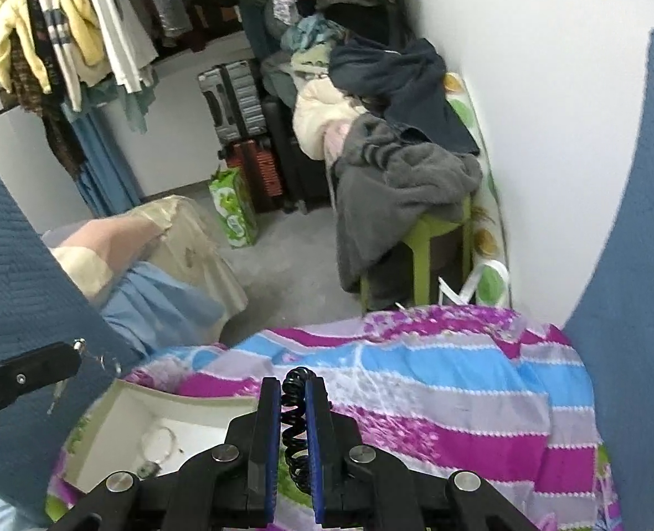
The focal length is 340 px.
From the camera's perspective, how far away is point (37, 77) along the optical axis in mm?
869

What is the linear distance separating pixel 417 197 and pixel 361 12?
1.060m

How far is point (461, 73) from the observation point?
0.881 m

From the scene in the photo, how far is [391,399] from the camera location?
1.382 feet

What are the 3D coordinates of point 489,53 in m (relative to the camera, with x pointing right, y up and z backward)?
(0.403, 0.514, -0.635)

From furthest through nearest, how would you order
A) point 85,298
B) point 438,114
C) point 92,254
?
point 438,114 → point 92,254 → point 85,298

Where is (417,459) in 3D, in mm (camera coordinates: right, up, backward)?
(117, -232, -356)

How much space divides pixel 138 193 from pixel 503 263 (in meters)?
2.507

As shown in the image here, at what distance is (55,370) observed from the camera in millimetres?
124

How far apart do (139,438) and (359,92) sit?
107.9 cm

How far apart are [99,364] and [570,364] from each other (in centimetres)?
71.0

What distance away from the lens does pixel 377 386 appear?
0.444 meters

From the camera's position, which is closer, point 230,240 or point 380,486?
point 380,486

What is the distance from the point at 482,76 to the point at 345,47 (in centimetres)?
45.8

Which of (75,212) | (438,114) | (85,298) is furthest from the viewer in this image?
(75,212)

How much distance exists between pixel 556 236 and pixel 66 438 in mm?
901

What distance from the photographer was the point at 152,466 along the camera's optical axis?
0.385m

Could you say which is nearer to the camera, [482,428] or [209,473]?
[209,473]

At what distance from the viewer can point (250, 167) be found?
1643mm

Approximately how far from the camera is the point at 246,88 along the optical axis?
139.8 cm

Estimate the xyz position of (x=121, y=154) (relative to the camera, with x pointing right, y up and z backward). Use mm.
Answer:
(-1511, 888, -2136)

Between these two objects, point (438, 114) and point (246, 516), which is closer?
point (246, 516)

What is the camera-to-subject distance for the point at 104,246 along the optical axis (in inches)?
20.72
